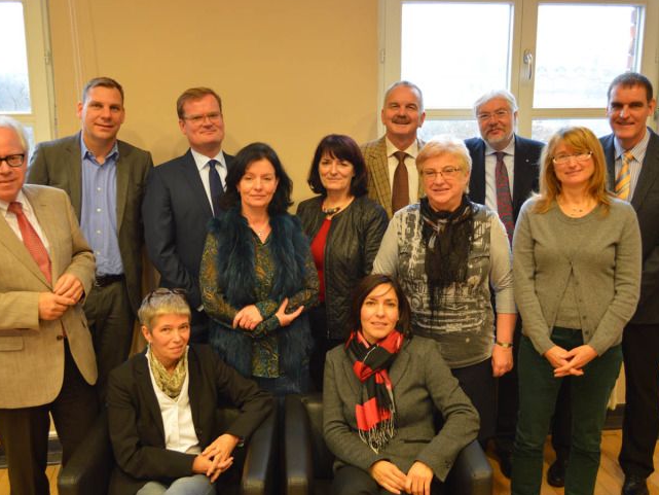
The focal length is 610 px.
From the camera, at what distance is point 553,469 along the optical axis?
9.61 ft

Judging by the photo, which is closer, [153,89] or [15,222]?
[15,222]

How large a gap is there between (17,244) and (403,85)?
1.75 m

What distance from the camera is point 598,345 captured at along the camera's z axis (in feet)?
7.12

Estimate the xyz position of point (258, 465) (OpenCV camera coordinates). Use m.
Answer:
(-0.22, 0.69, 1.91)

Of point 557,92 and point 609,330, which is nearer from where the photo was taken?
point 609,330

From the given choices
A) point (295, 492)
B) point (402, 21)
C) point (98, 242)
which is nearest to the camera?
point (295, 492)

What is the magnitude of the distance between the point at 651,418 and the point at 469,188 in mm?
1343

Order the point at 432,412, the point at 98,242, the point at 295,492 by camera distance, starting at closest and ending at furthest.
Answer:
the point at 295,492 < the point at 432,412 < the point at 98,242

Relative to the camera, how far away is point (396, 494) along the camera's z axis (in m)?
1.92

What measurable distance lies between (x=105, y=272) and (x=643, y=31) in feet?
10.3

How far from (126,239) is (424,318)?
1352 millimetres

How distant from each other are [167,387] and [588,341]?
59.4 inches

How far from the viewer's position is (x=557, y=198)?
2.26 m

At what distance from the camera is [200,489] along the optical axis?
196cm

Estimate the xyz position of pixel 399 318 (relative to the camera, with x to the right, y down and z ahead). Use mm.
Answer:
(245, 249, 2138)

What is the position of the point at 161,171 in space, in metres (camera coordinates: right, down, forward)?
(-0.74, -0.34, 2.68)

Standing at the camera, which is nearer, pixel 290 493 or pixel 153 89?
pixel 290 493

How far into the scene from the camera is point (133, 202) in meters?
2.71

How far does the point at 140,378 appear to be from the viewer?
6.88 ft

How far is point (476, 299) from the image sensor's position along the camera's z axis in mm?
2265

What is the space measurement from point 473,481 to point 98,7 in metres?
2.66

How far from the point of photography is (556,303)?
2.22 metres
